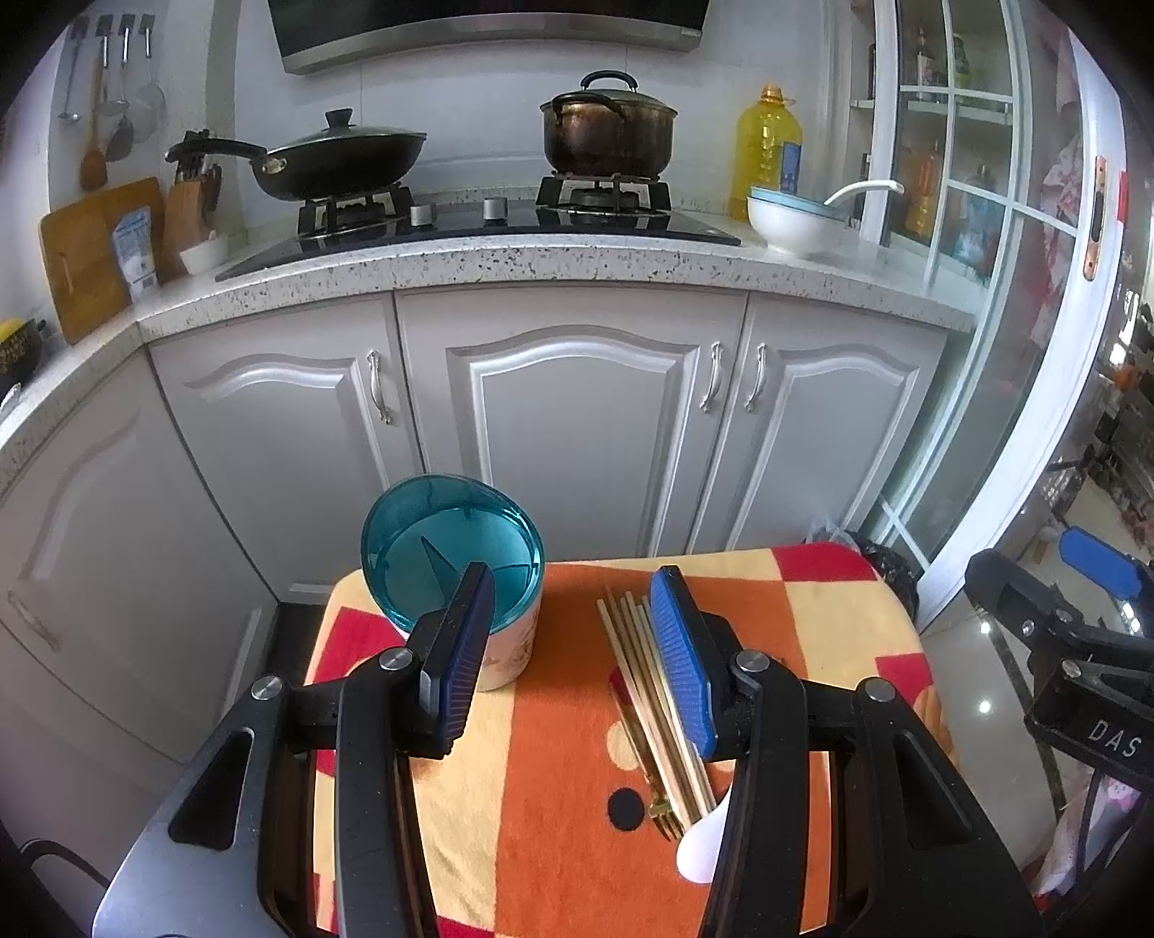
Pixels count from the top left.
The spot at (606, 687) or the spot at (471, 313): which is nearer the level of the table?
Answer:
The spot at (606, 687)
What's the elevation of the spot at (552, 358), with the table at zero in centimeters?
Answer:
10.5 cm
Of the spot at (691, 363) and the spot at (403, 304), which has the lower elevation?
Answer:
The spot at (691, 363)
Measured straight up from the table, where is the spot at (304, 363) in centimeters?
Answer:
12.7 cm
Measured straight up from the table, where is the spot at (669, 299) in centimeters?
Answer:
18.5 cm
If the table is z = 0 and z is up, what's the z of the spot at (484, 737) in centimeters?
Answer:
0.0 cm
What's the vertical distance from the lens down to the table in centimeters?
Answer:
34.4 cm
